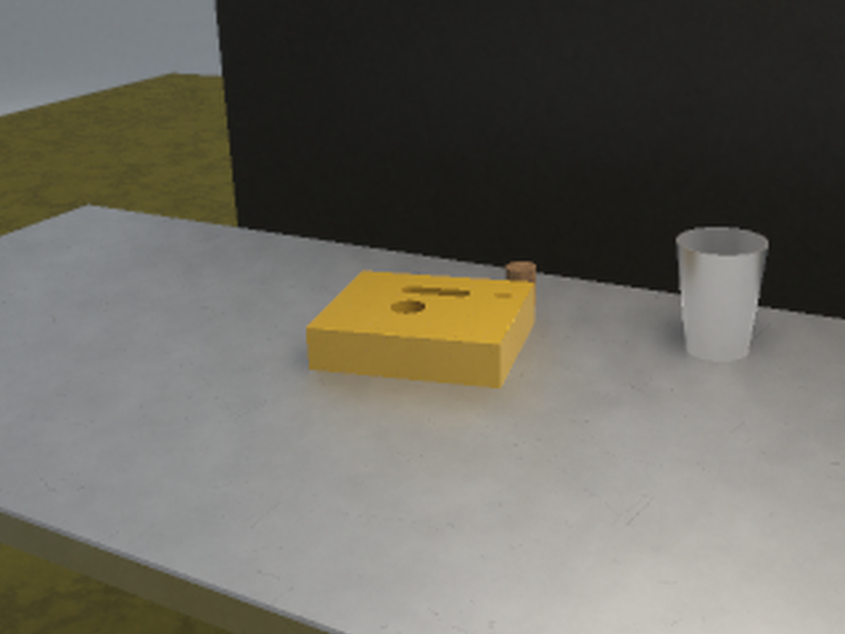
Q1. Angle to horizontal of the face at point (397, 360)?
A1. Around 90 deg

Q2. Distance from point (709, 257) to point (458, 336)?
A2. Around 20.8 cm

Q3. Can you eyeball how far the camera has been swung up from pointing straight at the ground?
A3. Around 67 deg

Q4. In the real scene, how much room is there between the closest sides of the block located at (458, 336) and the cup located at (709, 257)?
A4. Around 13.0 cm

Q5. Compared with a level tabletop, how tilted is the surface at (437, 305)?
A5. Around 3 deg

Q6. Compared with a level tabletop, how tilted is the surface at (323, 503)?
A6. Around 0 deg

